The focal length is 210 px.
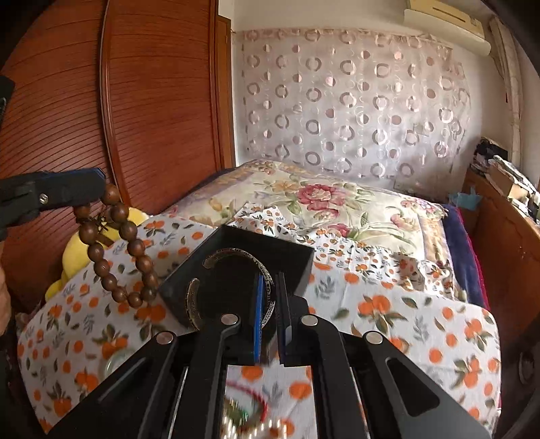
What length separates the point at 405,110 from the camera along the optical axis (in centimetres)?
130.2

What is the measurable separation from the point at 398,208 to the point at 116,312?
118.4 centimetres

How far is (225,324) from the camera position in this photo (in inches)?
2.97

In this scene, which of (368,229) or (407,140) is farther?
(407,140)

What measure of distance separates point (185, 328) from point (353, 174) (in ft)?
6.57

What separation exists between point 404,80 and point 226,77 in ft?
5.68

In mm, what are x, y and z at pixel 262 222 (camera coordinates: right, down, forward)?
(-26, -20, 747)

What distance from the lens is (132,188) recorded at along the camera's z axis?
2.575ft

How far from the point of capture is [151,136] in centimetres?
79.7

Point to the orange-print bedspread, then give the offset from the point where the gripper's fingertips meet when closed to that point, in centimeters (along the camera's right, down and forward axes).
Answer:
(422,324), offset (18.8, 8.2, 5.5)

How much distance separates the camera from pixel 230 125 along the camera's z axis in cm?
206.2

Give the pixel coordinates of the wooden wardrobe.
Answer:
(101,111)

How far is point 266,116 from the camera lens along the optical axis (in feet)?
6.33

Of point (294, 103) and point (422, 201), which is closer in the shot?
point (422, 201)

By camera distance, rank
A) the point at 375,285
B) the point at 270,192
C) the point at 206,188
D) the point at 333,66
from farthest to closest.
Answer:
the point at 333,66, the point at 270,192, the point at 206,188, the point at 375,285

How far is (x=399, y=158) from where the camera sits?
1.56m

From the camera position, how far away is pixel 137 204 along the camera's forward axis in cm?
82.7

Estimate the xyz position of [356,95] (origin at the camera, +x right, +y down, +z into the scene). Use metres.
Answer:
(0.771, -1.173, 1.450)
